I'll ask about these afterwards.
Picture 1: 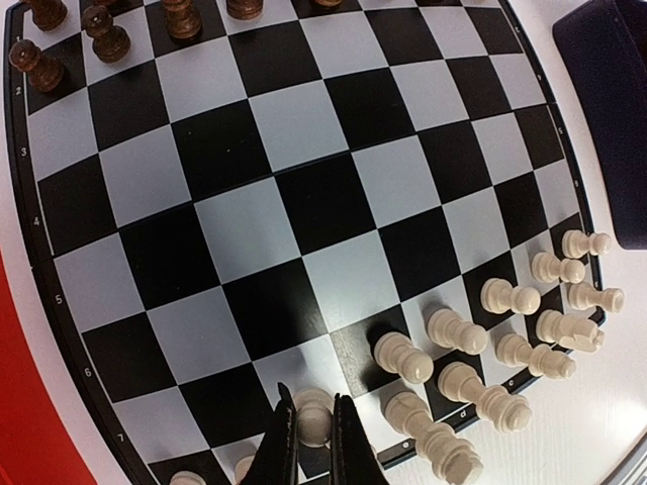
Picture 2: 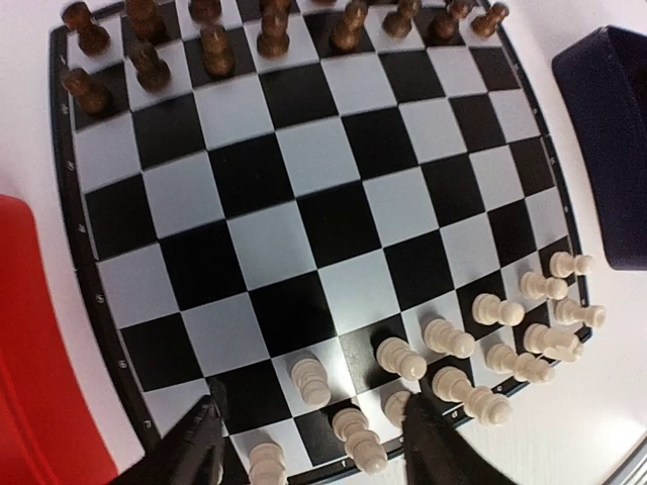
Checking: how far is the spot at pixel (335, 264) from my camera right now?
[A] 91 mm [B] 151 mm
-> [B] 151 mm
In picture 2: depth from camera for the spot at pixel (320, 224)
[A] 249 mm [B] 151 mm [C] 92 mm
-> [B] 151 mm
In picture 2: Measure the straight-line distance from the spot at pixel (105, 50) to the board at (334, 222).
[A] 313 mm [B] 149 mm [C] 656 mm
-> [B] 149 mm
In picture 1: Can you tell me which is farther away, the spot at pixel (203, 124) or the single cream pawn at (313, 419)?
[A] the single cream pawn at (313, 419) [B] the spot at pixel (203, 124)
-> [B] the spot at pixel (203, 124)
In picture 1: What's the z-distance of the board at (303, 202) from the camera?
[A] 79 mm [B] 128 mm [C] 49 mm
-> [B] 128 mm
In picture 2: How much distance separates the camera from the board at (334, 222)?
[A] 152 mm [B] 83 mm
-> [A] 152 mm
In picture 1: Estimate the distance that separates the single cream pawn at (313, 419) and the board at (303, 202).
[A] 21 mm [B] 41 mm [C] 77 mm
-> [C] 77 mm
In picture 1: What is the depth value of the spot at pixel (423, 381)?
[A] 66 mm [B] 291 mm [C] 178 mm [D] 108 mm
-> [D] 108 mm
